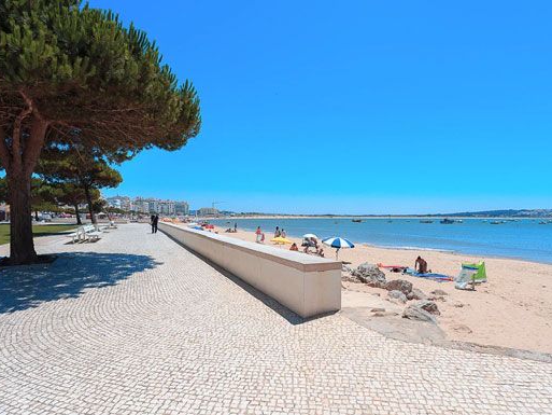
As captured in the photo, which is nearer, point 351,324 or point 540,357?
point 540,357

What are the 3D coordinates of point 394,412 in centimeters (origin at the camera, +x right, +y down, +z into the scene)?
(94, 162, 278)

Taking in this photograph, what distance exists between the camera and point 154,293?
6968 mm

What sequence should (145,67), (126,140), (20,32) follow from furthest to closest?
(126,140), (145,67), (20,32)

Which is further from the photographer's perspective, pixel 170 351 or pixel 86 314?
pixel 86 314

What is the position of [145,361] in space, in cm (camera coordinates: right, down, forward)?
(-139, 165, 375)

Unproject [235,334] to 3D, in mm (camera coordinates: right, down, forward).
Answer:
(-538, 1671, 4606)

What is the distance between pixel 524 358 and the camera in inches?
148

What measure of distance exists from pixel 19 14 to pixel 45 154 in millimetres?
7753

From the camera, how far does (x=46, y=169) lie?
818 inches

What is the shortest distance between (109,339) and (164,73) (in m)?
6.78

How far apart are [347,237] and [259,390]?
49389 millimetres

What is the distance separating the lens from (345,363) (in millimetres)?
3680

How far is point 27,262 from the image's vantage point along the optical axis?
33.3ft

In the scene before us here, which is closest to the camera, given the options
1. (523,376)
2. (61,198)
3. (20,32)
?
(523,376)

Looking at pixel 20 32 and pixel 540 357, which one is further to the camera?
pixel 20 32

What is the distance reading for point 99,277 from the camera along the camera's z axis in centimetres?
853

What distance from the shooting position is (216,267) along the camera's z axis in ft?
33.3

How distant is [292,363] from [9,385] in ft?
8.80

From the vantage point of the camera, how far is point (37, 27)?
6629mm

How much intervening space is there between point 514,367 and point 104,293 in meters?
6.69

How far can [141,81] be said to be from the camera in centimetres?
769

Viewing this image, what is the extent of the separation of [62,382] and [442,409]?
339 cm
